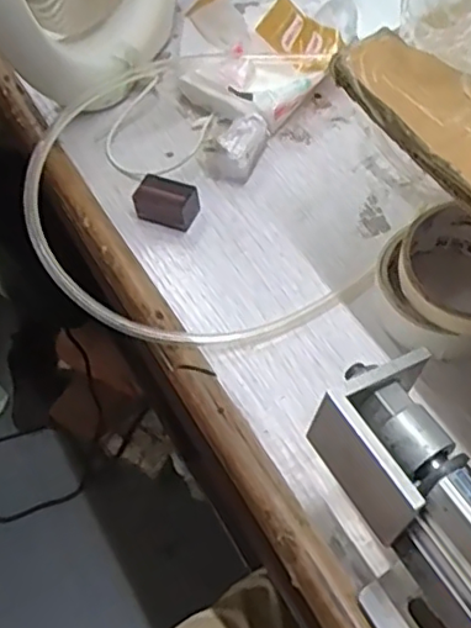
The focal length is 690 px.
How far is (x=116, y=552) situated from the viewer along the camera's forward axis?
1.108 metres

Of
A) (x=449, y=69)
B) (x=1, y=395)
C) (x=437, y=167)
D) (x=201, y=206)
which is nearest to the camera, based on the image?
(x=437, y=167)

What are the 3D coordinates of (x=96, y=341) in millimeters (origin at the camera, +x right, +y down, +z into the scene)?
(-210, 40, 1080)

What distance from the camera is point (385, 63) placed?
1.092ft

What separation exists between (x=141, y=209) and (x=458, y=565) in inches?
12.13

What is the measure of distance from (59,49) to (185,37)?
0.112 metres

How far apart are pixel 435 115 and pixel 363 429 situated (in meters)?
0.147

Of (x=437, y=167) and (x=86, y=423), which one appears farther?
(x=86, y=423)

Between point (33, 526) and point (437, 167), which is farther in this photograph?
point (33, 526)

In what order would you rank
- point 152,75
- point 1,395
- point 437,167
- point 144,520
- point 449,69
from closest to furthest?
point 437,167, point 449,69, point 152,75, point 144,520, point 1,395

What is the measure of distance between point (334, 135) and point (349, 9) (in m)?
0.107

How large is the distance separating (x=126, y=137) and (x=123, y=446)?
26.64 inches

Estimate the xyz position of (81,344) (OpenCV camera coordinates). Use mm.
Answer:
(-234, 45, 1086)

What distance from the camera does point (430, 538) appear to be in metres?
0.280

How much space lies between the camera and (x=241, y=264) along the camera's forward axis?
0.457 m

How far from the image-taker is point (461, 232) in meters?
0.429

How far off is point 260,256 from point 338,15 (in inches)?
8.50

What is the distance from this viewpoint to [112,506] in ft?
3.655

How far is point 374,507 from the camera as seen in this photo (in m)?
0.286

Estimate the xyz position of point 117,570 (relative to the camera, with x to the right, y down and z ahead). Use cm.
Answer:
(-17.8, 39.1, 110.7)

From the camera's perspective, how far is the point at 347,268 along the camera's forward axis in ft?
1.457

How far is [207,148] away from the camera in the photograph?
480 mm
